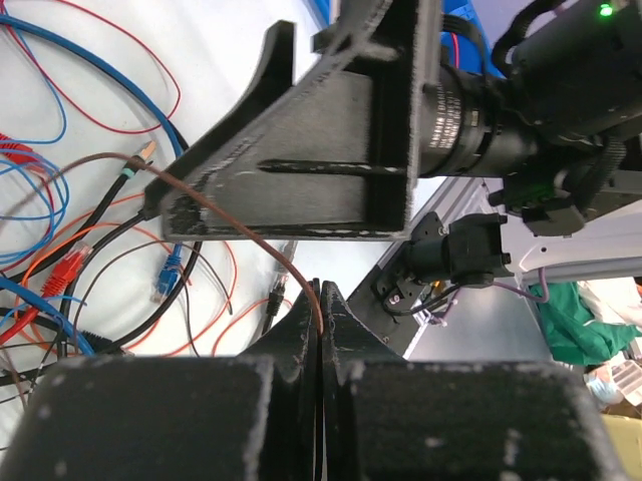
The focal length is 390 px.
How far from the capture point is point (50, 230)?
287 millimetres

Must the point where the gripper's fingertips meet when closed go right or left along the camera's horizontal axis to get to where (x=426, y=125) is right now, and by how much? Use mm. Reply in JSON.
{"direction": "right", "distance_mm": 49}

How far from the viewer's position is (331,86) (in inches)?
5.19

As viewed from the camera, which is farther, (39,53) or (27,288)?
(39,53)

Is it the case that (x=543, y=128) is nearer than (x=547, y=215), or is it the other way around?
(x=543, y=128)

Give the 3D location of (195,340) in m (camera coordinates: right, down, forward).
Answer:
(-0.117, 0.088, 0.353)

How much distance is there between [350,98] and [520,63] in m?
0.103

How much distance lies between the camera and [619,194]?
23.9cm

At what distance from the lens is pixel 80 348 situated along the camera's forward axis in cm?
27.4

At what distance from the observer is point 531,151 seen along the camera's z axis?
0.220m

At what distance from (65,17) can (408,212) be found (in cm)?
36.1

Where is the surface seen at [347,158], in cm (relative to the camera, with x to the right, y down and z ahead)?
(0.8, -3.0, 13.8)

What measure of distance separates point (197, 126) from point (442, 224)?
41.7 centimetres

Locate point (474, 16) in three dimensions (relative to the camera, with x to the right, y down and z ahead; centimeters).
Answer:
(24.3, -36.7, 62.7)

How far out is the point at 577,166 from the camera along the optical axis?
0.728 feet

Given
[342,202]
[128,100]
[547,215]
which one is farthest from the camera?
[128,100]

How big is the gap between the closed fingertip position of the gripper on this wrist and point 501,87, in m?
0.142

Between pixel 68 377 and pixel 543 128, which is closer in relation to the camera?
pixel 68 377

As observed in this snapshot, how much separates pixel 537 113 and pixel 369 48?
0.102 m

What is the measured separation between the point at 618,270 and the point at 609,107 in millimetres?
648

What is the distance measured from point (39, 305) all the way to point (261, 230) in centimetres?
21.8

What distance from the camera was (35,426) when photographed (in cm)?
3.0

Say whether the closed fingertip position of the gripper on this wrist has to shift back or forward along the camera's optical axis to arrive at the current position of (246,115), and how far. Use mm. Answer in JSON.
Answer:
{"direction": "forward", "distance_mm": 51}

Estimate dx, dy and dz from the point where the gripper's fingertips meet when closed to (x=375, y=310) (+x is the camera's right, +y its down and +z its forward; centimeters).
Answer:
(6.8, 6.9, 36.2)

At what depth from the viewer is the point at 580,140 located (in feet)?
0.661

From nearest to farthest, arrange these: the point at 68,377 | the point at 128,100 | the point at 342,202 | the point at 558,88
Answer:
the point at 68,377 → the point at 342,202 → the point at 558,88 → the point at 128,100

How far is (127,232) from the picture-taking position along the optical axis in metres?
0.330
